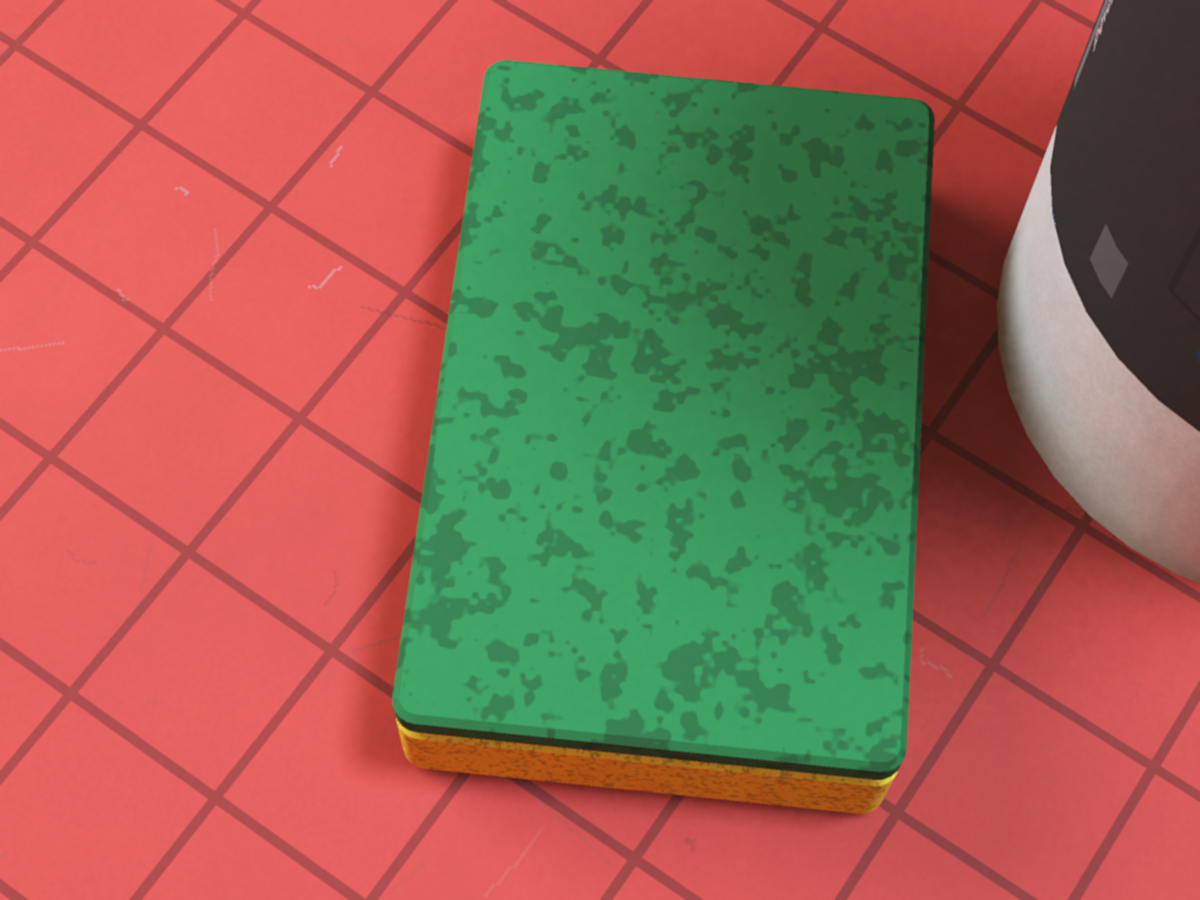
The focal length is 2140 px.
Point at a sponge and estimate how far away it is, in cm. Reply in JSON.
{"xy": [676, 442], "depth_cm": 29.5}
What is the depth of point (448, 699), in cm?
27.9
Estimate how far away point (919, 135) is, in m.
0.316
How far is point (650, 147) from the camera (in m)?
0.314
